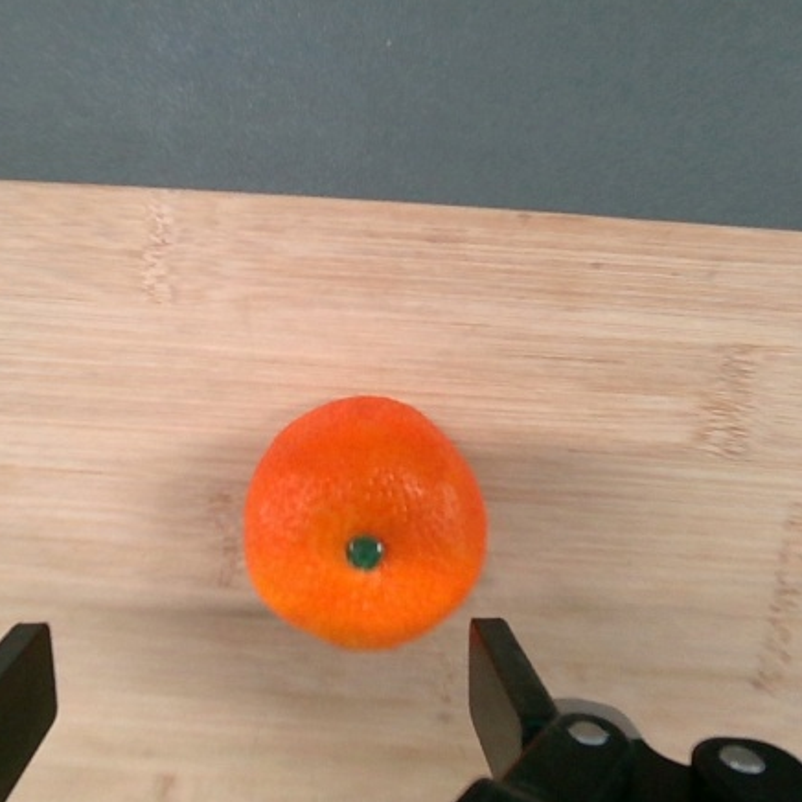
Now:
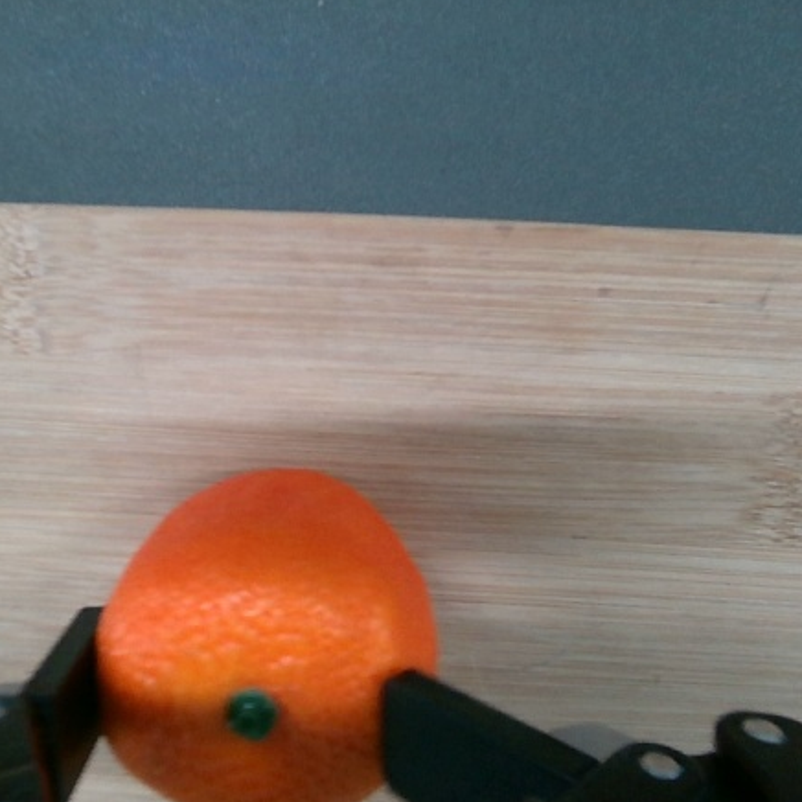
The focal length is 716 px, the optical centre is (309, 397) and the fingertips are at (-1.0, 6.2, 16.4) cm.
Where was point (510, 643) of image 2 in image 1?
[520, 533]
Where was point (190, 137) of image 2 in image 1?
[285, 141]
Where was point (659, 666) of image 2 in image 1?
[631, 552]
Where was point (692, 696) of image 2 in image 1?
[655, 575]
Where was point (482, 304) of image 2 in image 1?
[506, 272]
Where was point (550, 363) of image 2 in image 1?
[556, 317]
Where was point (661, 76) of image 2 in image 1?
[642, 105]
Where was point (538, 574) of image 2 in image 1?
[542, 479]
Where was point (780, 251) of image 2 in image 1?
[725, 238]
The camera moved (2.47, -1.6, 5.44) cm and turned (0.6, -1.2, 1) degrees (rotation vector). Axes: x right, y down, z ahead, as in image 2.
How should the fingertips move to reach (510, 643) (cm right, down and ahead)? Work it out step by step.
Same point in image 1: (520, 533)
Lens distortion: small
With the camera's turn undone = (520, 533) rotated by (-0.6, 1.2, -1) degrees = (539, 538)
Shift in y = 538 - 643 = -105 px
Pixels from centre = 538 - 397 = 141 px
Depth = (focal length × move down - pixels from centre × move ahead) / shift = (716 × (-1.6) - 141 × 5.44) / (-105) = (-1145.6 - 767.04) / (-105) = -1912.64 / (-105) = 18.2 cm
Right of the camera = (x - centre x) × depth / focal length = (510 - 309) × 18.2 / 716 = 5.1 cm
Down from the camera = (y - centre y) × depth / focal length = (643 - 397) × 18.2 / 716 = 6.3 cm
Offset = (right, down, depth) - fingertips = (5.1, 6.3, 18.2) - (-1.0, 6.2, 16.4) = (6.1, 0.1, 1.8) cm
Between the fingers? no
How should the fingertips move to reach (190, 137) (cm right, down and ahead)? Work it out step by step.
Same point in image 1: (285, 141)
Lens distortion: small
With the camera's turn undone = (285, 141) rotated by (-0.6, 1.2, -1) degrees = (296, 150)
Shift in x = 296 - 190 = 106 px
Pixels from centre = 296 - 309 = -13 px
Depth = (focal length × move right - pixels from centre × move ahead) / shift = (716 × 2.47 - (-13) × 5.44) / 106 = (1768.52 - (-70.72)) / 106 = 1839.24 / 106 = 17.4 cm
Right of the camera = (x - centre x) × depth / focal length = (190 - 309) × 17.4 / 716 = -2.9 cm
Down from the camera = (y - centre y) × depth / focal length = (137 - 397) × 17.4 / 716 = -6.3 cm
Offset = (right, down, depth) - fingertips = (-2.9, -6.3, 17.4) - (-1.0, 6.2, 16.4) = (-1.9, -12.5, 1.0) cm
Between the fingers? no
